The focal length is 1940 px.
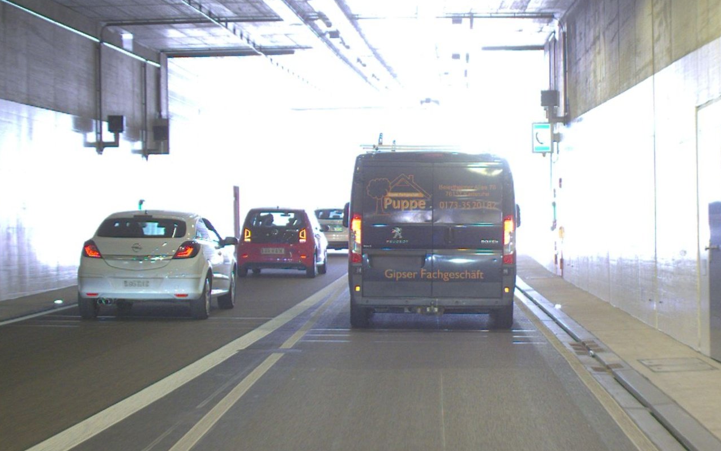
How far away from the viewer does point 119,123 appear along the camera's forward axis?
3702cm

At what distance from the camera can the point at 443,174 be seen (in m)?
22.7

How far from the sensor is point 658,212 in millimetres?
24518

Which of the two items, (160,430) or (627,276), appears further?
(627,276)

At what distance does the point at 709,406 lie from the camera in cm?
1474

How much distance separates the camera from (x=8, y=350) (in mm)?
20323

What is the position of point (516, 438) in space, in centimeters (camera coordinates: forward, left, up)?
(1296, -105, -141)

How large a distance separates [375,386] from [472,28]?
2416 cm

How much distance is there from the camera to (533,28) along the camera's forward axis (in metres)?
40.0

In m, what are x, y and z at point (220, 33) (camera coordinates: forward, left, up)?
(40.07, 2.89, 3.93)

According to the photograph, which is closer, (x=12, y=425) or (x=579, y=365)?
(x=12, y=425)

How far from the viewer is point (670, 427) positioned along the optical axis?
13881mm

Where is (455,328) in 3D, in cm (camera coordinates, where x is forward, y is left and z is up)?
(2382, -117, -125)

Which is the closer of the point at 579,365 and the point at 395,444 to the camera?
the point at 395,444

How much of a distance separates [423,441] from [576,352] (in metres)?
7.35

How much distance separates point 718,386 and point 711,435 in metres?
3.05

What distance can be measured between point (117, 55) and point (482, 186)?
15897mm

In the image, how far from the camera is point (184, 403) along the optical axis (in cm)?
1528

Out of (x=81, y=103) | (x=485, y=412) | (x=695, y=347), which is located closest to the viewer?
(x=485, y=412)

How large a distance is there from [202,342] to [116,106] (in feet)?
53.7

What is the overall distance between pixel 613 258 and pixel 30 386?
52.9ft

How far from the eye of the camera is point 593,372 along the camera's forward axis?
58.8 ft

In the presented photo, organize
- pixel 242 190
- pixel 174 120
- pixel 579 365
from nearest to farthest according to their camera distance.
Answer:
1. pixel 579 365
2. pixel 174 120
3. pixel 242 190
